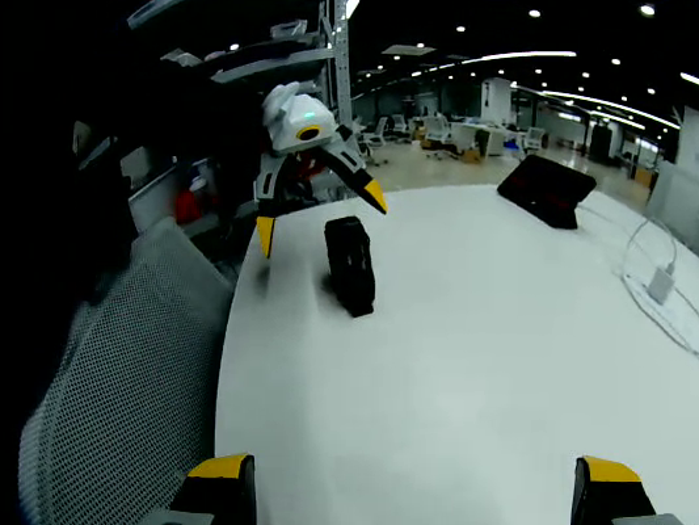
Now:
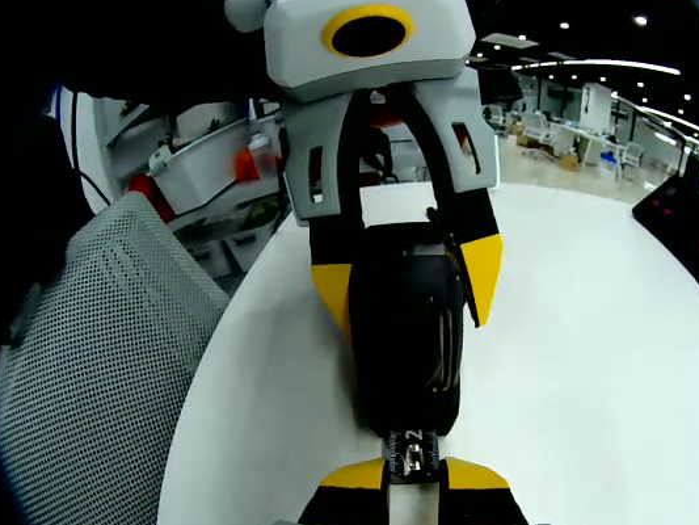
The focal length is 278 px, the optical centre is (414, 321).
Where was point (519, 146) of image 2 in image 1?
[423, 150]
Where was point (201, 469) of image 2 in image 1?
[257, 353]
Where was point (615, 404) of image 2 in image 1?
[466, 279]
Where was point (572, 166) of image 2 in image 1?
[475, 159]
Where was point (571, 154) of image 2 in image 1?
[473, 149]
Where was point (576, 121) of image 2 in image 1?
[476, 116]
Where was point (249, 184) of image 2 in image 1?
[192, 222]
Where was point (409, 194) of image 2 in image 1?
[336, 209]
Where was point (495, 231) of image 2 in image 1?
[384, 212]
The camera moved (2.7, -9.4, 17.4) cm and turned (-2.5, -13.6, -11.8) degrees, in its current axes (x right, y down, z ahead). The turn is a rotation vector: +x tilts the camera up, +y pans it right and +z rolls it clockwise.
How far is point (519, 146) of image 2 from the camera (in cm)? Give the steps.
Same point in image 1: (423, 150)
Lens distortion: too large to triangulate
Estimated depth ≈ 358.6 cm
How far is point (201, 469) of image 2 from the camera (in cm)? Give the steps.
Same point in image 1: (257, 353)
Lens distortion: too large to triangulate
Estimated depth ≈ 11.1 cm
